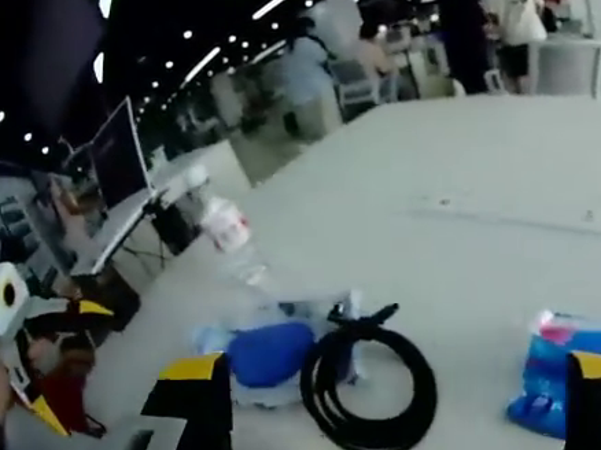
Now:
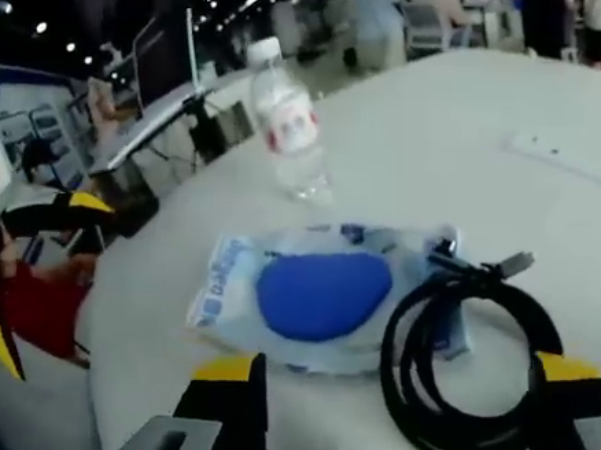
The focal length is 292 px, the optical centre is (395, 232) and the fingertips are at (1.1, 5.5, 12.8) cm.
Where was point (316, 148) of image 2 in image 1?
[249, 247]
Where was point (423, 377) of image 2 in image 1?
[333, 398]
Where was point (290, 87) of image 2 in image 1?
[224, 197]
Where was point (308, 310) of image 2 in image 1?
[262, 366]
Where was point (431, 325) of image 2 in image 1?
[335, 363]
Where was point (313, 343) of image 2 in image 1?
[268, 388]
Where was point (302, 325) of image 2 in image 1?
[260, 377]
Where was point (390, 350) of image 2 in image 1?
[309, 383]
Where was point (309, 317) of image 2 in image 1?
[263, 371]
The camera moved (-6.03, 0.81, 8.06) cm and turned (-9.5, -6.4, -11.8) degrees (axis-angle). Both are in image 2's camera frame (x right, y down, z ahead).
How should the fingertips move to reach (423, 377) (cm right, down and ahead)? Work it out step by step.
Match in image 1: (333, 398)
Lens distortion: too large to triangulate
Depth by eye ≈ 13.3 cm
Right of the camera ≈ 1.4 cm
Down from the camera ≈ 7.3 cm
Offset = (right, down, depth) − fingertips = (1.4, 7.3, 13.3) − (1.1, 5.5, 12.8) = (0.3, 1.8, 0.5) cm
Would the fingertips close on that exact spot? maybe
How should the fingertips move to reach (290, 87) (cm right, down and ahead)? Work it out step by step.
Match in image 1: (224, 197)
Lens distortion: too large to triangulate
Depth by eye ≈ 23.4 cm
Right of the camera ≈ -9.7 cm
Down from the camera ≈ -13.4 cm
Offset = (right, down, depth) − fingertips = (-9.7, -13.4, 23.4) − (1.1, 5.5, 12.8) = (-10.8, -18.9, 10.6) cm
Would the fingertips close on that exact spot? no
